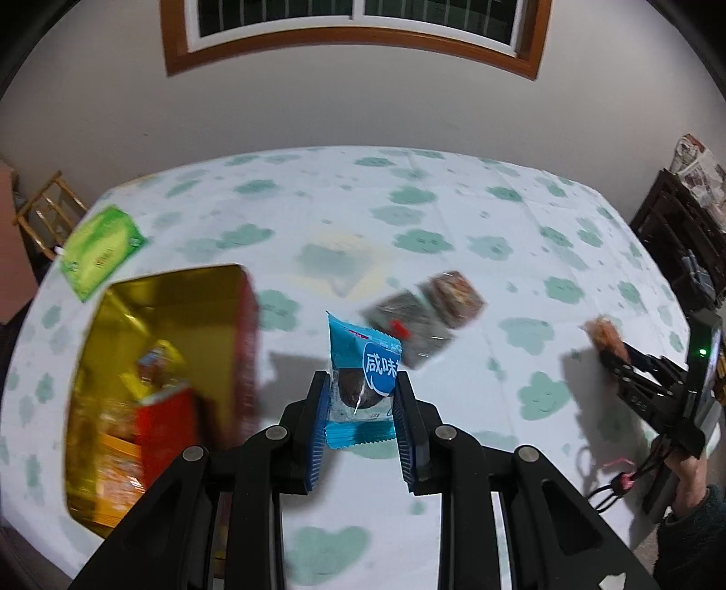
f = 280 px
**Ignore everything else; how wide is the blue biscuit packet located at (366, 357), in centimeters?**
From the image, the width of the blue biscuit packet located at (366, 357) is estimated at 2.5 centimeters.

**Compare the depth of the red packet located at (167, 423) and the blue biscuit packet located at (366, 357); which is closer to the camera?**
Weighing the red packet located at (167, 423) against the blue biscuit packet located at (366, 357) for camera distance, the nearer is the blue biscuit packet.

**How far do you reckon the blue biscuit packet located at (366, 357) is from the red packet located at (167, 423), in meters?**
The segment joining the blue biscuit packet located at (366, 357) and the red packet located at (167, 423) has a length of 0.156 meters.

